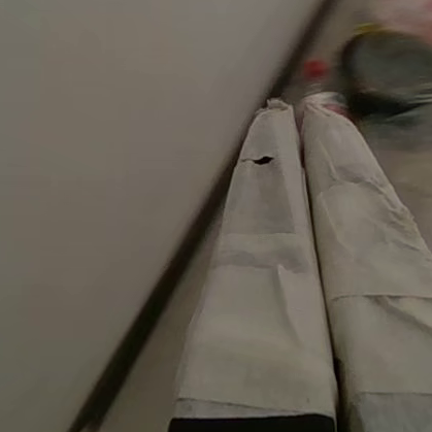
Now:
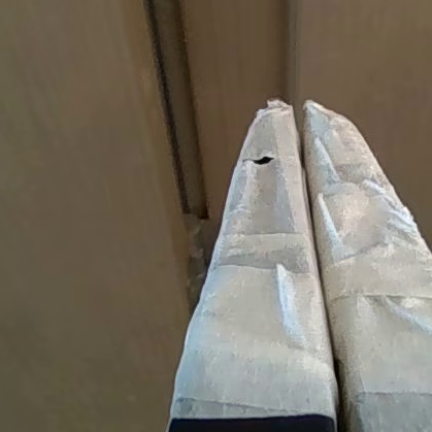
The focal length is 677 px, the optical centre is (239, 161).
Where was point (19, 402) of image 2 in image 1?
out of view
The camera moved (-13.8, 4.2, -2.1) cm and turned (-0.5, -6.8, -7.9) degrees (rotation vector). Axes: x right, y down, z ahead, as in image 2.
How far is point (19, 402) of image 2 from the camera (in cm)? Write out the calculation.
In image 1: out of view, so can't triangulate
Estimated depth ~ 56.0 cm
